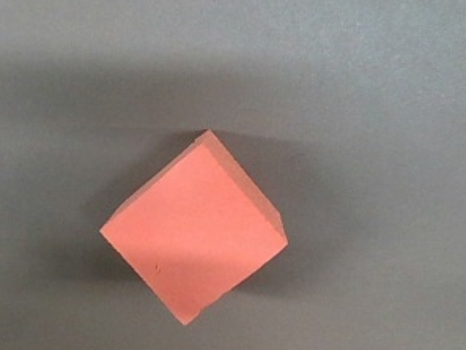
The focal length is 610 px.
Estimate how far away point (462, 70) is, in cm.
30.0
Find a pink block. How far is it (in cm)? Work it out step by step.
Location: (200, 226)
Endpoints: (153, 179), (242, 281)
Apparent span = sqrt((242 - 153)^2 + (281 - 179)^2) = 135 px
Real span: about 6.0 cm
Depth = focal length * real span / apparent span = 610 * 6.0 / 135 = 27.1 cm
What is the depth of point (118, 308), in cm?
34.4
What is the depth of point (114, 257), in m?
0.337
